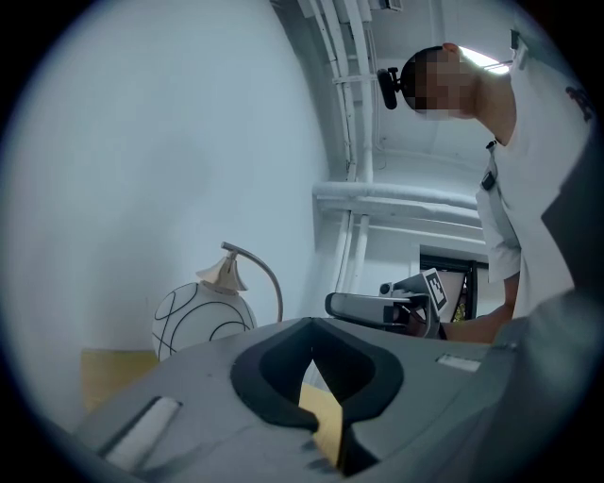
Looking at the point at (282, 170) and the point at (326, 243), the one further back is the point at (326, 243).
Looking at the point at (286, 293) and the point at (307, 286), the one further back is the point at (307, 286).
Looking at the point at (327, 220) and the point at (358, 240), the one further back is the point at (327, 220).
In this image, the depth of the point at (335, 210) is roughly 1.6 m.
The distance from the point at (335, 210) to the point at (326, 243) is 0.4 m.
